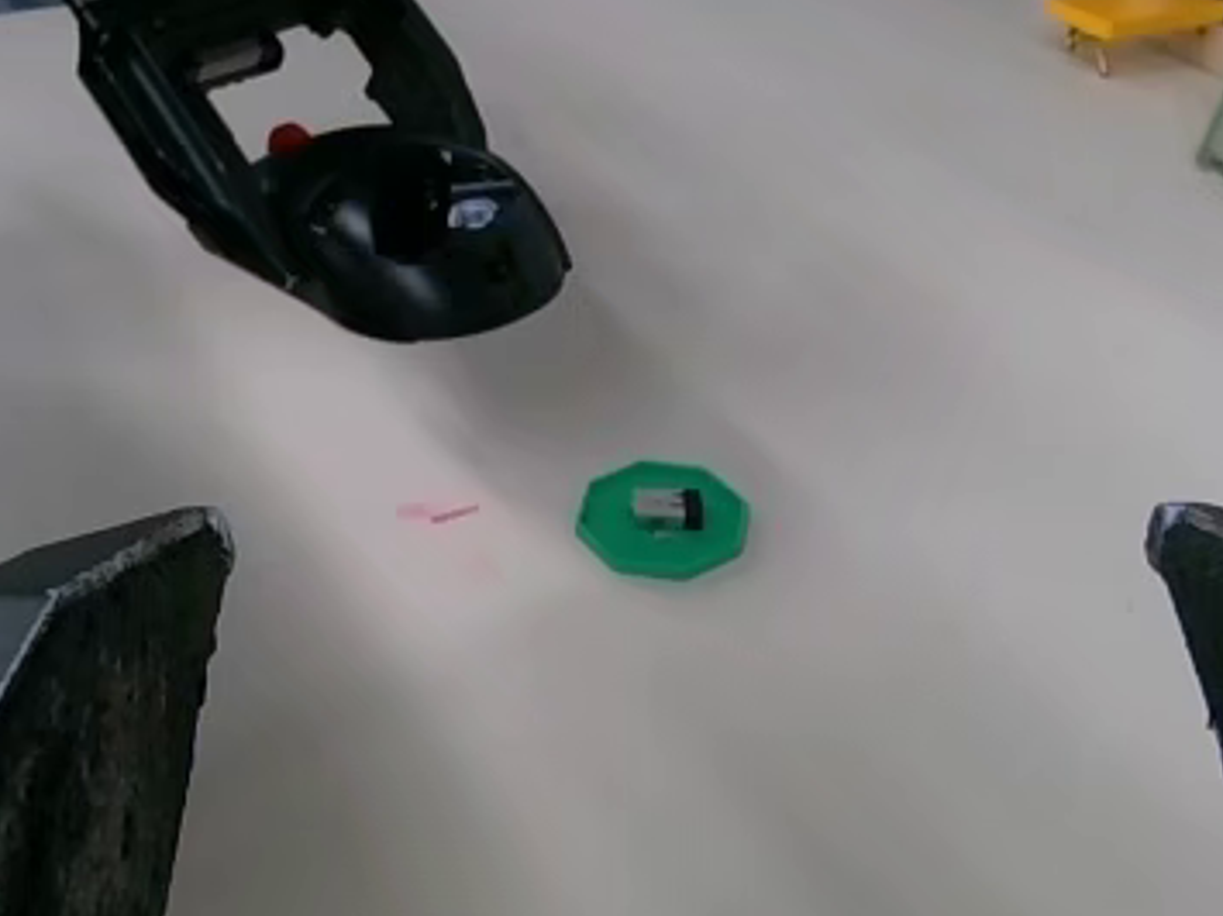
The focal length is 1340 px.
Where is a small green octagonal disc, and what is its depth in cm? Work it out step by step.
Position in the image: (618, 535)
Edges: (580, 510), (744, 531)
Apparent size = √((744 - 580)² + (531 - 510)²) = 165 px
Physical size ≈ 4.6 cm
Distance = focal length · physical size / apparent size = 1340 · 4.6 / 165 = 37.4 cm
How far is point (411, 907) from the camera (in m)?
0.274
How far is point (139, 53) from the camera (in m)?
0.327
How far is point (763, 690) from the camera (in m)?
0.323
